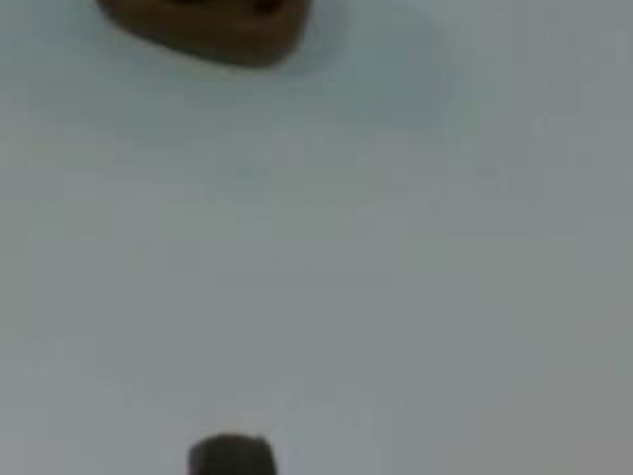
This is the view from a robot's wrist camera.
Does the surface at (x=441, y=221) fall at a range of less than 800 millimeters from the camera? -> Yes
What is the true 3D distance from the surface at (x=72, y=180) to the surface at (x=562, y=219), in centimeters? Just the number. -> 18.5
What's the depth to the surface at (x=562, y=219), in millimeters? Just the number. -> 503
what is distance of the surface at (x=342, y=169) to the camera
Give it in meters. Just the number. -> 0.513
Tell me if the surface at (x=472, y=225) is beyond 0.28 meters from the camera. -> Yes
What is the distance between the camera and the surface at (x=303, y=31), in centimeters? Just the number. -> 56.1
